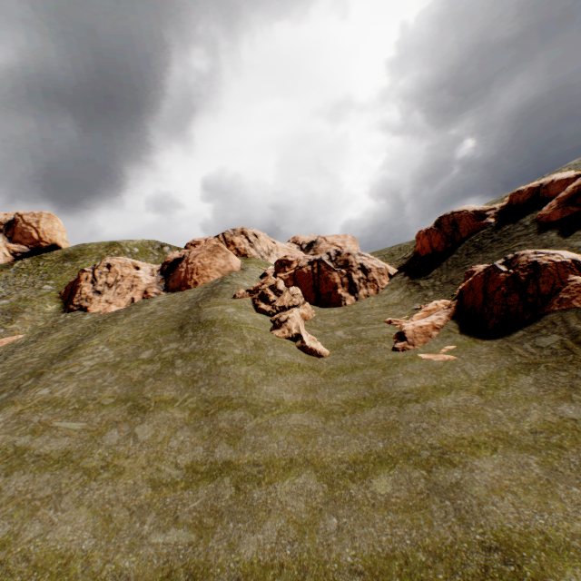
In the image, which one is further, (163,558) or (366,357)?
(366,357)

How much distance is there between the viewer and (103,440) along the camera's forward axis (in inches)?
479

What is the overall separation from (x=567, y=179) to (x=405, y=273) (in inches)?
517

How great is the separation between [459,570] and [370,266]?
24.7 meters

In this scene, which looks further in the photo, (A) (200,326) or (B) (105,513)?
(A) (200,326)

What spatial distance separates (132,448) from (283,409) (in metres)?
6.25

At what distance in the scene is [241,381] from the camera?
14922 millimetres

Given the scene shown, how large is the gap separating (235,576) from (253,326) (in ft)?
44.9

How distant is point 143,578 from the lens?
7574mm

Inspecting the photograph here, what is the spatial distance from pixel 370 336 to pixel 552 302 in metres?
9.16

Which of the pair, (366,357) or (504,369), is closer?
(504,369)

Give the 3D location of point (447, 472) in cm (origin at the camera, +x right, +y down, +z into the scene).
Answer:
(454, 527, 841)

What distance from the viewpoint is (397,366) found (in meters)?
14.7

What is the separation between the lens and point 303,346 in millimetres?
18156

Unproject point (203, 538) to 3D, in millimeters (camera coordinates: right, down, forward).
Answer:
(-2462, 7051, 8250)

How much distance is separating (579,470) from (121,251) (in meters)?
64.0

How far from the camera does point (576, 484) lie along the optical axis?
7.24 meters

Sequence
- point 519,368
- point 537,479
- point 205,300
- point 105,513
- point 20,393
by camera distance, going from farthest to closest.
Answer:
point 205,300 → point 20,393 → point 519,368 → point 105,513 → point 537,479

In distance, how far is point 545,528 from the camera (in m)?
6.44

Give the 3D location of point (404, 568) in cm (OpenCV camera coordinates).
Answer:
(257, 627, 654)

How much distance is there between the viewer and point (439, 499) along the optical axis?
7.70m

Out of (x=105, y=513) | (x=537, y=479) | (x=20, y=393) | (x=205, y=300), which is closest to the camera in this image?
(x=537, y=479)

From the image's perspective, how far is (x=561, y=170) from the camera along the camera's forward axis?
23859mm
